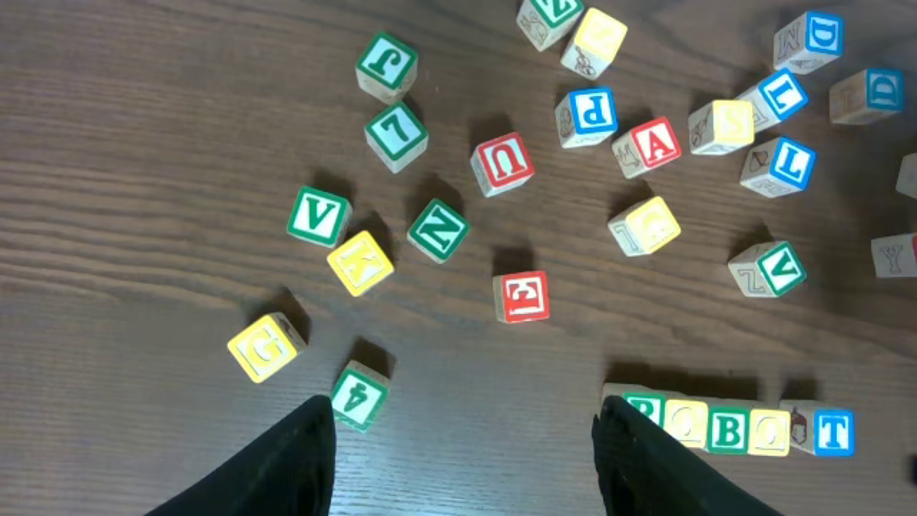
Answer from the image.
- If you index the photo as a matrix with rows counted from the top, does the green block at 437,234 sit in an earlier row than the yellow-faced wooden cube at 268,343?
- yes
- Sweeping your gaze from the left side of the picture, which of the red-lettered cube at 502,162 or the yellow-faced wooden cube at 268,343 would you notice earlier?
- the yellow-faced wooden cube
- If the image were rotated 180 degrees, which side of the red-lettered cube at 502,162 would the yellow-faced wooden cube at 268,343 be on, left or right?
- right
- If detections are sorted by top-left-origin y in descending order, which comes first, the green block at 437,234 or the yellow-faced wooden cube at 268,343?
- the yellow-faced wooden cube
